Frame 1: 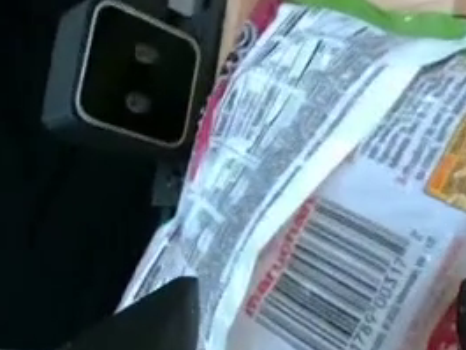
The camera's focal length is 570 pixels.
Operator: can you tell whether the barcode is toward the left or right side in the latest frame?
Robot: right
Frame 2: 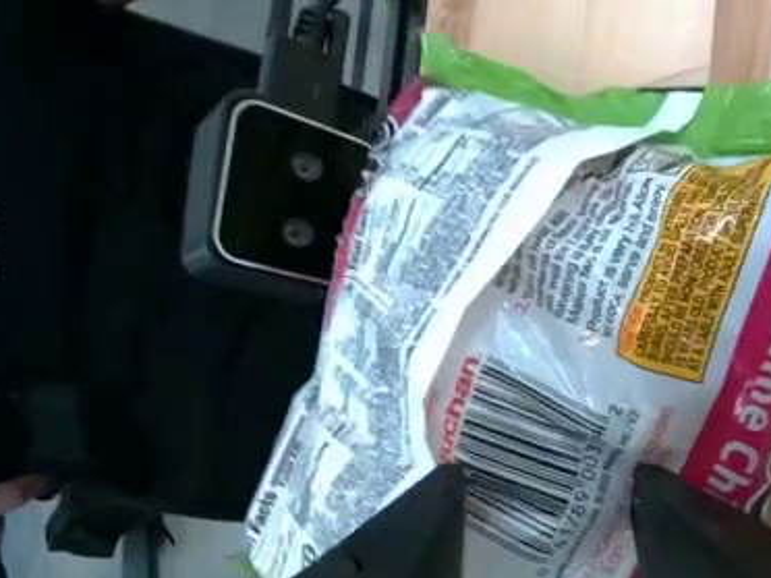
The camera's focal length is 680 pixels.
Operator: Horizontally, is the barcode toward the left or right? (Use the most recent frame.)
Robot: right
